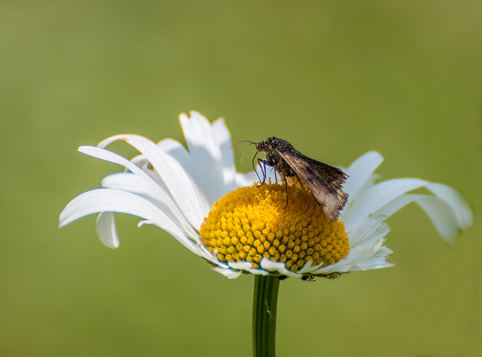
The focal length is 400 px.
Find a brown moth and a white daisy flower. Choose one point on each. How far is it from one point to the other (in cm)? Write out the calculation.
Brown moth: at (305, 174), depth: about 4.4 cm
White daisy flower: at (252, 207), depth: about 4.6 cm
Gap across the image: about 0.7 cm
Depth gap = 4.6 - 4.4 = 0.2 cm
Distance = sqrt(gap across the image^2 + depth gap^2) = sqrt(0.7^2 + 0.2^2) = 0.7 cm
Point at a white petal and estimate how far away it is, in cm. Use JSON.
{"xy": [124, 206], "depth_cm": 4.3}
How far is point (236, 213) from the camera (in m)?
0.046
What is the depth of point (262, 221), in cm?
4.5
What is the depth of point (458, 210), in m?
0.052
